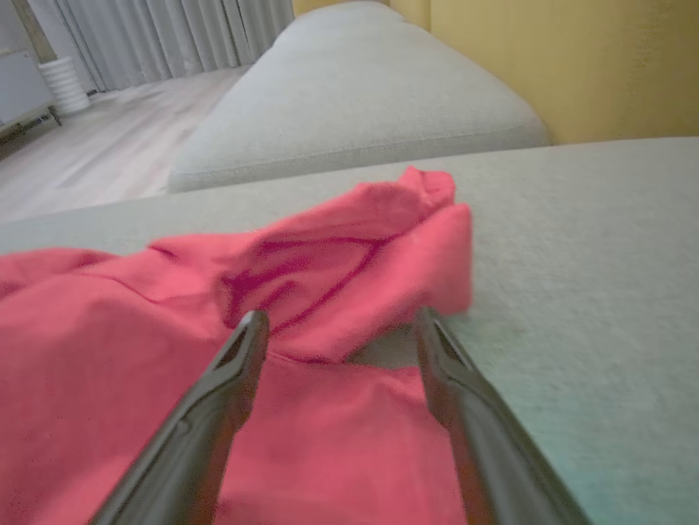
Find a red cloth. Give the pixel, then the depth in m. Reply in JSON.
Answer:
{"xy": [88, 349], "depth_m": 0.116}

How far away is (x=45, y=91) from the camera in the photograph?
2349 mm

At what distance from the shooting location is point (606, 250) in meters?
0.20

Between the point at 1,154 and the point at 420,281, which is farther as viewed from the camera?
the point at 1,154

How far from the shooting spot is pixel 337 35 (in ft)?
3.68

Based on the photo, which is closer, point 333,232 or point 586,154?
point 333,232

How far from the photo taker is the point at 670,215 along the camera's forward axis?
217 millimetres

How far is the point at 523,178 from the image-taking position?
27.4 cm

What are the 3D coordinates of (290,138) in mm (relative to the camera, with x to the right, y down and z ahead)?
(-81, -169, 508)

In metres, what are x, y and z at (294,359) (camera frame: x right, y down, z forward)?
(-0.021, 0.038, 0.136)

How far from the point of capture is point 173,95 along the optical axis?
2.71 metres

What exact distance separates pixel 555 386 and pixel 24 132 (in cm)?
357.4

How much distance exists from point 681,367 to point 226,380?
169mm

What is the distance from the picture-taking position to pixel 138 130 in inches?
81.47

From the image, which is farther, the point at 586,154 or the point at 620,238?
the point at 586,154

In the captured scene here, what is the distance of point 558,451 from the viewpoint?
0.12m

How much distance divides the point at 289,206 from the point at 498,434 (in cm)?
23.6

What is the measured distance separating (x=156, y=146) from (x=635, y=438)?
2029mm
